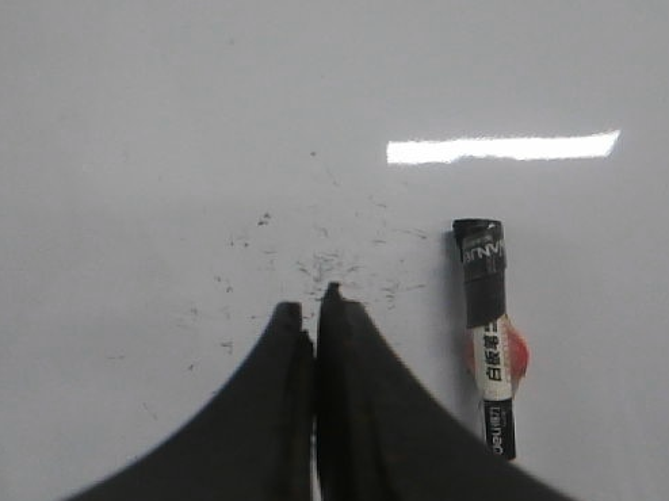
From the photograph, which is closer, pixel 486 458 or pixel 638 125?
pixel 486 458

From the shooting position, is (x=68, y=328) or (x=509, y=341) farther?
(x=68, y=328)

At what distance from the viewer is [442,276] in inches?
12.98

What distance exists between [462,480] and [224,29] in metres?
0.295

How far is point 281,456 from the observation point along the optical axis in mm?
72

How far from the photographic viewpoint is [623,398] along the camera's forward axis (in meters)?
0.335

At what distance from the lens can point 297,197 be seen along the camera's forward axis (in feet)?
1.075

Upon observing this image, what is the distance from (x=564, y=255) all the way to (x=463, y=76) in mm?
100

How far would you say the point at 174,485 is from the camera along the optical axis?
6.4cm

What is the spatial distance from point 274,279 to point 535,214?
0.132m

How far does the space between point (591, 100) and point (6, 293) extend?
305mm

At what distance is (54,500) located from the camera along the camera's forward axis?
34.1 cm

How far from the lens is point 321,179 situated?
1.071 feet

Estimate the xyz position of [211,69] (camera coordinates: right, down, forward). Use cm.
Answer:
(-6.1, -9.0, 32.5)

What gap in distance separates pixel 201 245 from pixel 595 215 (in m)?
0.194

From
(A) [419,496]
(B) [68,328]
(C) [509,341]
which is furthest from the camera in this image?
(B) [68,328]

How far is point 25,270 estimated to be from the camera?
0.335m

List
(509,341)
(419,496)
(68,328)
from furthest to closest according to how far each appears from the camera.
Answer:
1. (68,328)
2. (509,341)
3. (419,496)

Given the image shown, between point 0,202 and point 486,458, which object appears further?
point 0,202

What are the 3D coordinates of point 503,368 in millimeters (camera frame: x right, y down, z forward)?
(76, 53, 310)

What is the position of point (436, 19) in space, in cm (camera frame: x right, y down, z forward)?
(5.0, -11.3, 32.0)

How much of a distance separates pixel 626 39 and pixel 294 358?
284mm

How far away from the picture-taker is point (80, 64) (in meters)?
0.328
